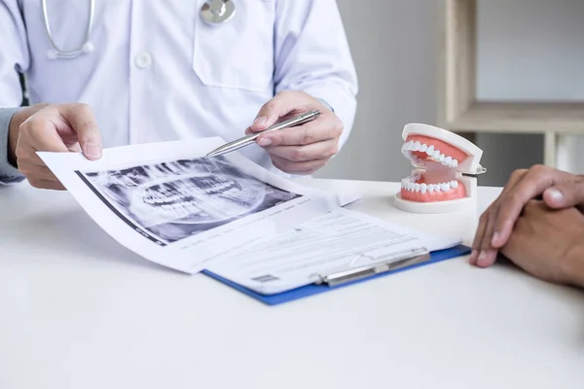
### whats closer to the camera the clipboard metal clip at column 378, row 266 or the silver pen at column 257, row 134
clipboard metal clip

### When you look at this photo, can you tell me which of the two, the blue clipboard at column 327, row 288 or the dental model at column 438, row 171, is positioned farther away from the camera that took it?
dental model

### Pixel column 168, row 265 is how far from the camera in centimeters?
95.7

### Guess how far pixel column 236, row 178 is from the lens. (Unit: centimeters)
117.8

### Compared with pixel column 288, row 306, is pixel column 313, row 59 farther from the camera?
yes

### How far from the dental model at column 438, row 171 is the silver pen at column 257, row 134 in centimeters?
21.1

